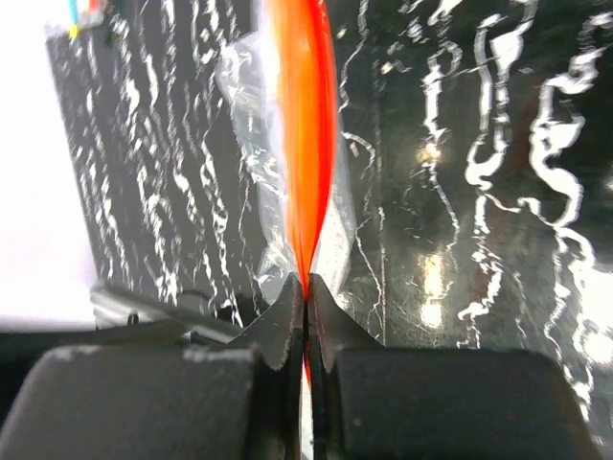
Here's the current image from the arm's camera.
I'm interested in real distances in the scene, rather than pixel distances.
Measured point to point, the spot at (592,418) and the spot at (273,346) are 27 centimetres apart.
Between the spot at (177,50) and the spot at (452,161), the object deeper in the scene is the spot at (177,50).
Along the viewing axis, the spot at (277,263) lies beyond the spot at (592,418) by 15 centimetres.
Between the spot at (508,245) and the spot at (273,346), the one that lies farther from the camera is the spot at (508,245).
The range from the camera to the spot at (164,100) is 45 centimetres.
